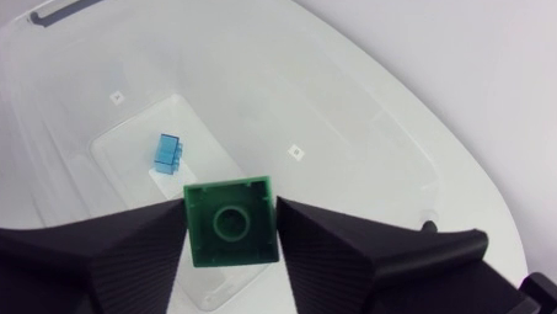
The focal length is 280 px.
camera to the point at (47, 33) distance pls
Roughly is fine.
30 cm
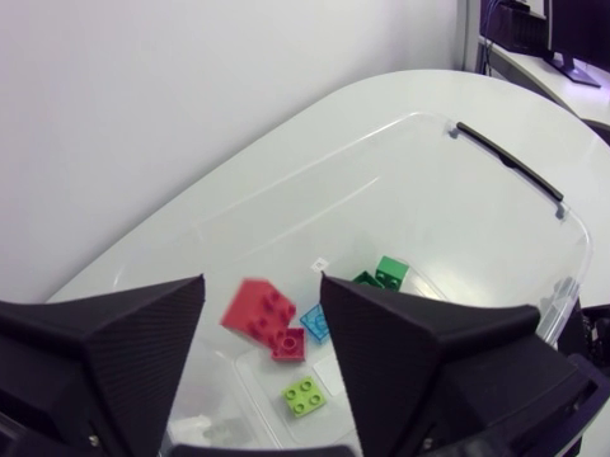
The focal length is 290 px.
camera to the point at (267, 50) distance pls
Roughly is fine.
44 cm
